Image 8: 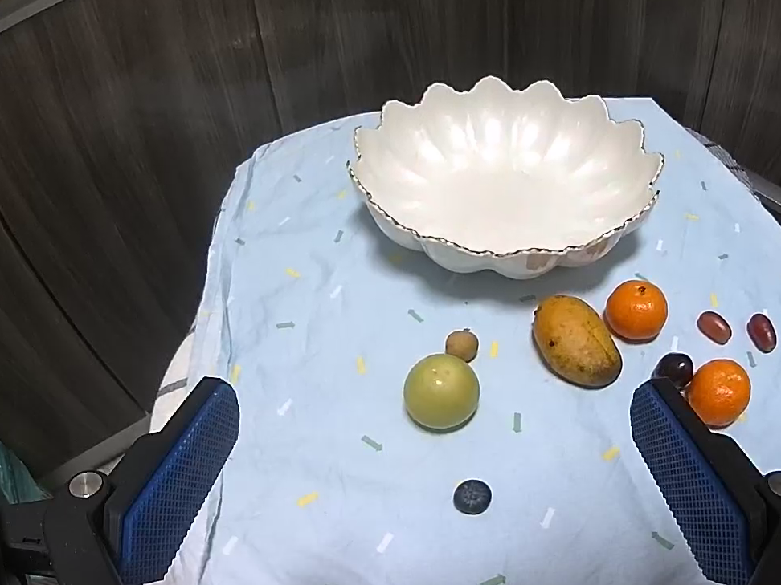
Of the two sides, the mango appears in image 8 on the right.
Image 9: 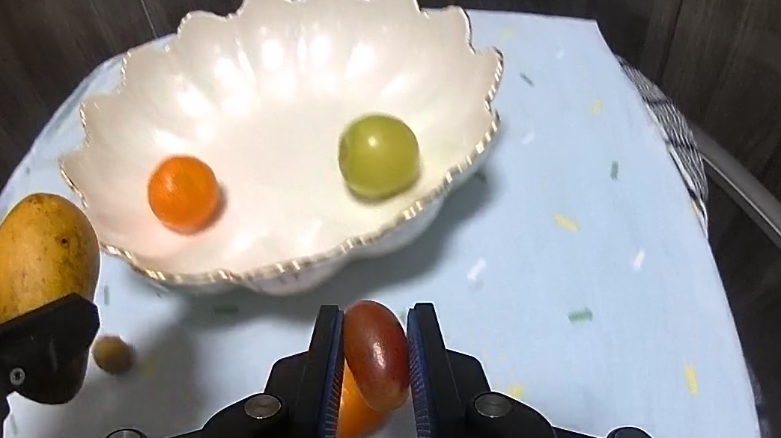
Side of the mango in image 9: left.
